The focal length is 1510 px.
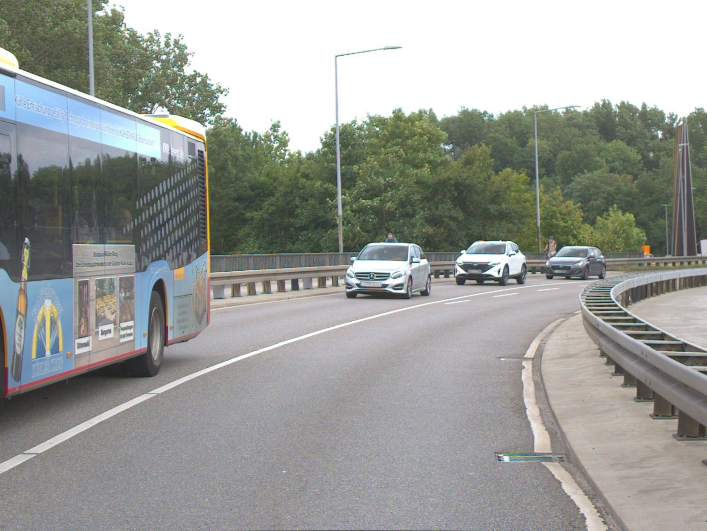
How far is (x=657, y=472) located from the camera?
31.9 feet

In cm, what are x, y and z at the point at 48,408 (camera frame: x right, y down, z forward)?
(-274, 127, 1359)

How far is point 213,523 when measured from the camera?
822 cm

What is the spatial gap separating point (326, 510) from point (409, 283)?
1297 inches

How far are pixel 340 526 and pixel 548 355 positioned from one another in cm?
1365

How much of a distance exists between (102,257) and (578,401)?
4.67 meters

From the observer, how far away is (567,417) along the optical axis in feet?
43.3

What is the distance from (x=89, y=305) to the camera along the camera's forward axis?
13543 millimetres

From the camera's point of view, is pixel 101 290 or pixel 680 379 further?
pixel 101 290

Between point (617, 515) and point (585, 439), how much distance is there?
3.14 m

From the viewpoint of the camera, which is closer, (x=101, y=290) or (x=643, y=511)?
(x=643, y=511)

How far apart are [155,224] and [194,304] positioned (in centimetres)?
169

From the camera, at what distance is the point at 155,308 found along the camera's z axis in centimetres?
1602

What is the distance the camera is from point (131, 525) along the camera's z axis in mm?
8141

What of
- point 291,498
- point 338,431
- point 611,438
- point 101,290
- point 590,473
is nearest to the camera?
point 291,498

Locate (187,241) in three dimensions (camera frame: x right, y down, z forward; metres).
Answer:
(-2.02, -0.28, 18.40)

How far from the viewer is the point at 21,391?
11611mm

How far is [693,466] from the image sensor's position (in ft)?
32.1

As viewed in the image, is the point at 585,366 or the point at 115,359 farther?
the point at 585,366

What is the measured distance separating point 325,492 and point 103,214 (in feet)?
28.9

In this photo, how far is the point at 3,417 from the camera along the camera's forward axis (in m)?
11.3

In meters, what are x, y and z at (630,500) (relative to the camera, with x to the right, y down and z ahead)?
(1.60, 1.35, 8.75)

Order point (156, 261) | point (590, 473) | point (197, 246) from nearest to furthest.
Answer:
point (590, 473) < point (156, 261) < point (197, 246)
